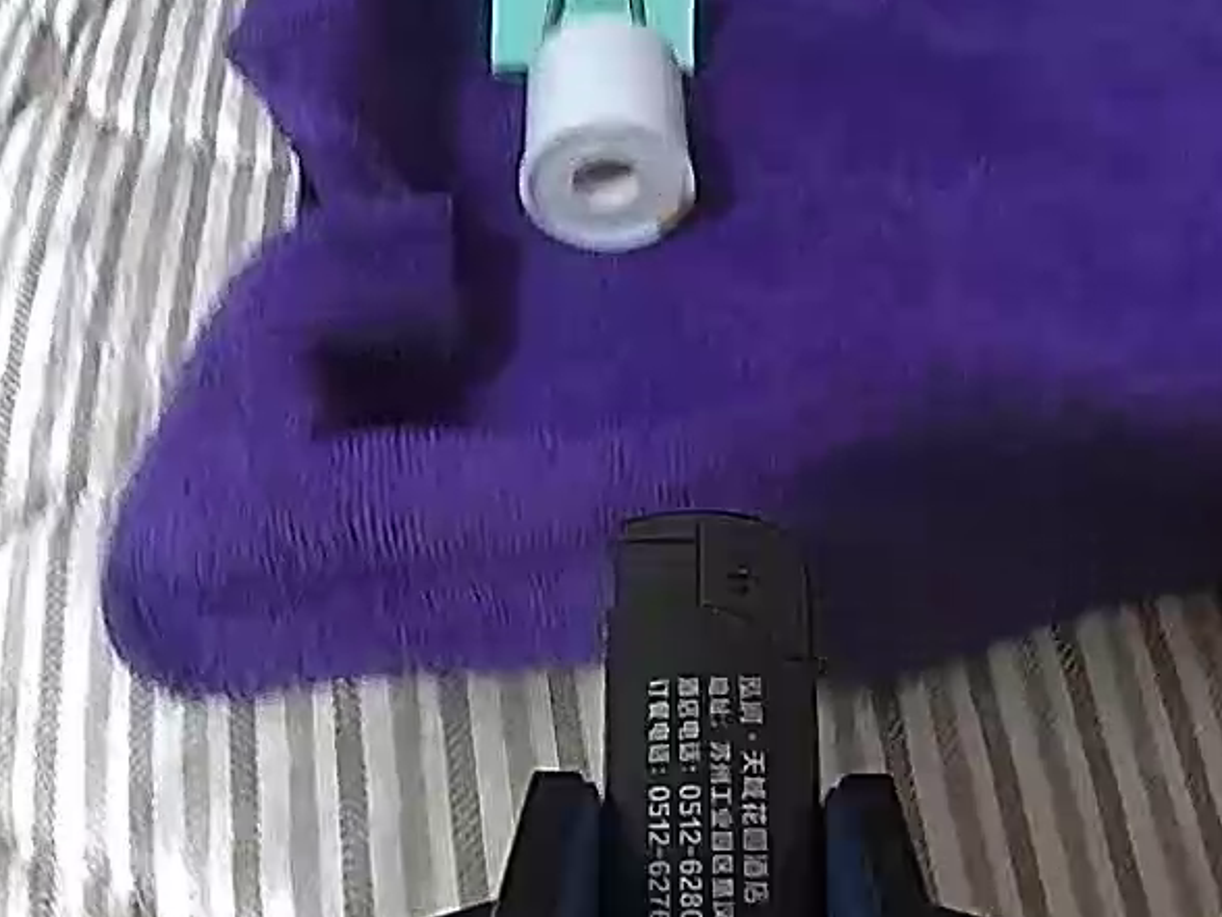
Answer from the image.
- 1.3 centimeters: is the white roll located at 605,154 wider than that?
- yes
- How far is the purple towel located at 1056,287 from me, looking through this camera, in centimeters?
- approximately 23.2 centimeters
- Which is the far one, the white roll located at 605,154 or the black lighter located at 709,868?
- the white roll
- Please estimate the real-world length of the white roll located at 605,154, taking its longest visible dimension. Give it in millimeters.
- approximately 43 millimeters
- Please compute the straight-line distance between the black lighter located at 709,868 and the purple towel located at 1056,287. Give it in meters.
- approximately 0.154 meters
